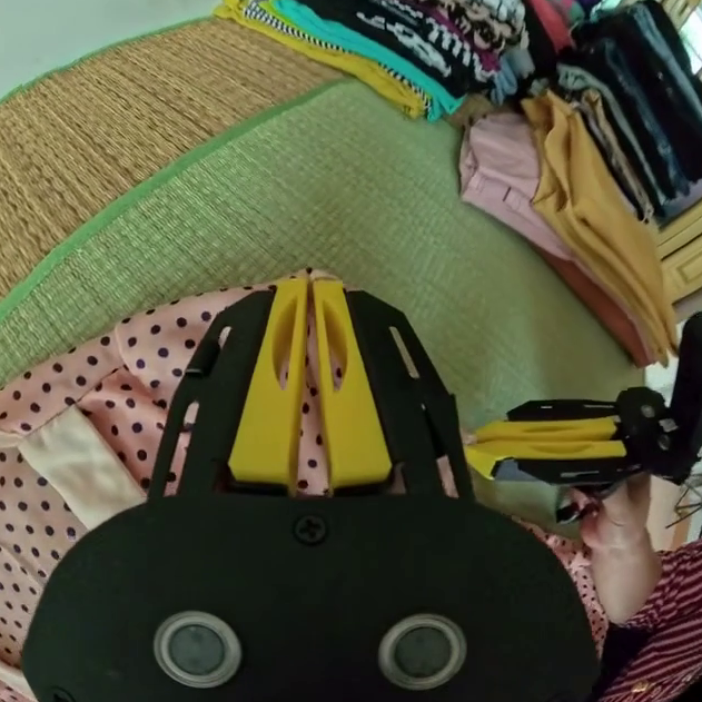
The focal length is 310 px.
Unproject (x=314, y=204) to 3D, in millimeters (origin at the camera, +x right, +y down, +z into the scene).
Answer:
(-32, -133, 263)

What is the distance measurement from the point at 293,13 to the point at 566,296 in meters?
0.584

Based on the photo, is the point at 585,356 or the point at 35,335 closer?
the point at 35,335

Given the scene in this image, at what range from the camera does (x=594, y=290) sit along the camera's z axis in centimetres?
36.9

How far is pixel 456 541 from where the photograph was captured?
0.053 m

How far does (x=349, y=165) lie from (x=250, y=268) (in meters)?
0.168

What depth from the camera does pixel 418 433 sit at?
76mm

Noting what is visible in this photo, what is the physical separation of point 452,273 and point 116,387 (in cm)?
30.6

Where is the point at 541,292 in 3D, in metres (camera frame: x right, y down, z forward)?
(0.249, -0.067, 0.366)

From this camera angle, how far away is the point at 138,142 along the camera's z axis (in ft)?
0.668

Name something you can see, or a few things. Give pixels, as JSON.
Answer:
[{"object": "yellow-framed window", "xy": [696, 29]}]

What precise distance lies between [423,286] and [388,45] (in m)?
0.354

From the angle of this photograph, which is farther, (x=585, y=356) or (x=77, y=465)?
(x=585, y=356)

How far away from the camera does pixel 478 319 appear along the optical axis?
306 mm

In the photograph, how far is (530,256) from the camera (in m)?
0.376

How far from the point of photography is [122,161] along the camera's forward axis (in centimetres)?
19.5

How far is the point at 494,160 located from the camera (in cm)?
32.3

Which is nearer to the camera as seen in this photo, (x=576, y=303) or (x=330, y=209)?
(x=330, y=209)
